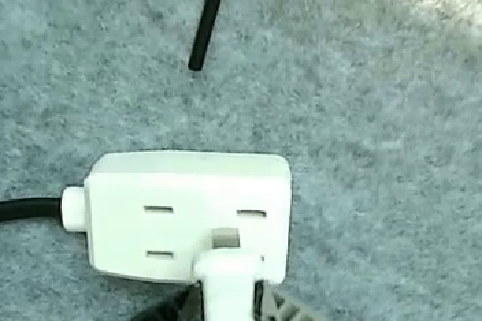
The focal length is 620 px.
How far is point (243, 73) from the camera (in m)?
0.161
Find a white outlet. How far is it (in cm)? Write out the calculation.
Pixel: (148, 209)
Edges: (175, 282), (177, 152)
Size in pixels = sqrt((177 - 175)^2 + (282 - 152)^2) = 130 px
Actual size: about 3.2 cm
Distance from the camera = focal length * actual size / size in pixels = 620 * 3.2 / 130 = 15.3 cm
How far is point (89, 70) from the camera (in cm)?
15.8
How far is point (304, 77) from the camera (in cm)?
16.3
